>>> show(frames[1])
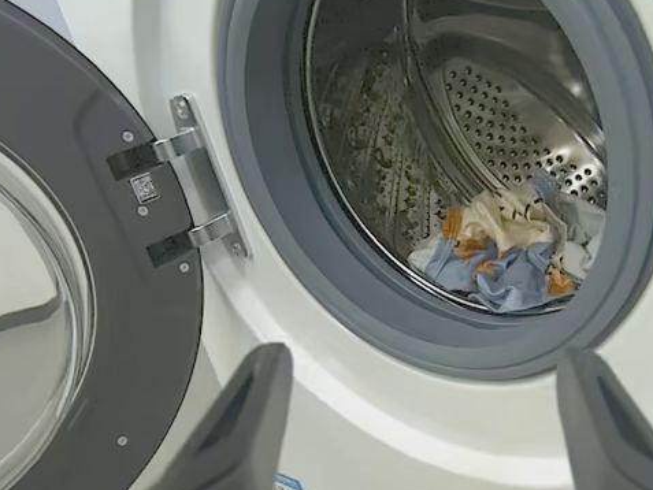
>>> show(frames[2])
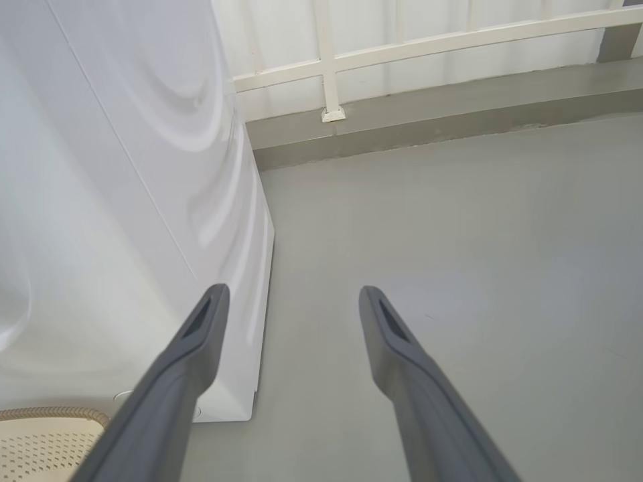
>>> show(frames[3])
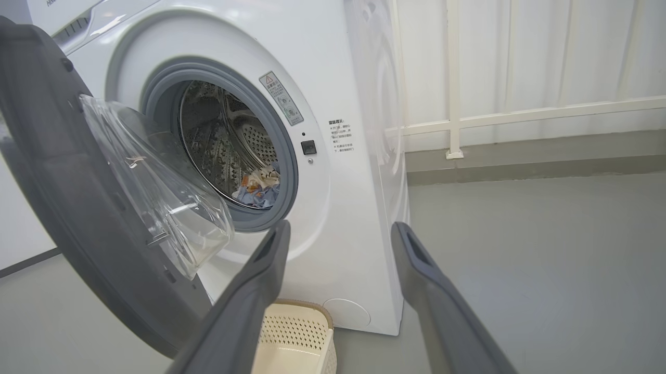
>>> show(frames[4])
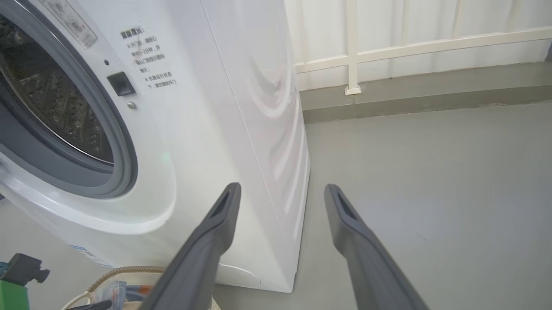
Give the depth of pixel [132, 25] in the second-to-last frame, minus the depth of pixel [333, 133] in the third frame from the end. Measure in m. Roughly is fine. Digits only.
-0.58
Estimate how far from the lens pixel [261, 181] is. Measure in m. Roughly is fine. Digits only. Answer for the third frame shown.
0.63
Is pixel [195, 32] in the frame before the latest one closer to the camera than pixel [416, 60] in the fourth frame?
Yes
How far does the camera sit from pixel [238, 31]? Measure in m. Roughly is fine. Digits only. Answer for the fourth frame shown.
0.24
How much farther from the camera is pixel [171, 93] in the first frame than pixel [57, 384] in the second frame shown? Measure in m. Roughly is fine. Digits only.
0.22
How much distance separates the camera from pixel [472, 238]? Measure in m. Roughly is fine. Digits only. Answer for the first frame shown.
0.58
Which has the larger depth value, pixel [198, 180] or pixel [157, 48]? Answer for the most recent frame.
pixel [198, 180]
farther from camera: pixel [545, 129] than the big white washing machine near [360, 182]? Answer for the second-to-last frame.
Yes
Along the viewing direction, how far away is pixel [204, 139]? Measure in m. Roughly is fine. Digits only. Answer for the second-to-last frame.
0.66
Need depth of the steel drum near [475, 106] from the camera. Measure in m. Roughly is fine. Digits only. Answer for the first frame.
0.71
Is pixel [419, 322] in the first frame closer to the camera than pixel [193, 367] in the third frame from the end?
No
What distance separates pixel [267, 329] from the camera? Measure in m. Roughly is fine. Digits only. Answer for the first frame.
0.58
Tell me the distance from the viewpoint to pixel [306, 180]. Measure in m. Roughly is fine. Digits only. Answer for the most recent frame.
0.65
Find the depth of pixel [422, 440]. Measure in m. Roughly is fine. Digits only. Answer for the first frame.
0.52
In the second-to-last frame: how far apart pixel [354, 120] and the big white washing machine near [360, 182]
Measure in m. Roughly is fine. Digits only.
0.09
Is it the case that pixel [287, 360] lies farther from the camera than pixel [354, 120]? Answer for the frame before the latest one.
Yes
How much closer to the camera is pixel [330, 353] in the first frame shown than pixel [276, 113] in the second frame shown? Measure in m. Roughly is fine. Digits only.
0.46
